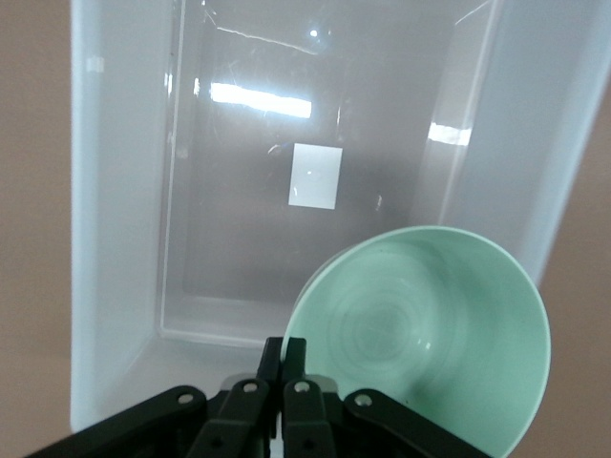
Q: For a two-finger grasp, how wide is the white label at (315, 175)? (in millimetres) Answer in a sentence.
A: The width of the white label at (315, 175) is 35 mm.
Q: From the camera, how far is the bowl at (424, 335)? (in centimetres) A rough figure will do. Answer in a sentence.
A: From where the picture was taken, the bowl at (424, 335) is about 21 cm away.
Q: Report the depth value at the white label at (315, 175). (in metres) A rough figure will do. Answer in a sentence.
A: Looking through the camera, the white label at (315, 175) is about 0.28 m away.
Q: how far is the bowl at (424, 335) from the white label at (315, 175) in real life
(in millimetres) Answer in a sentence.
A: A string stretched from the white label at (315, 175) to the bowl at (424, 335) would measure 137 mm.
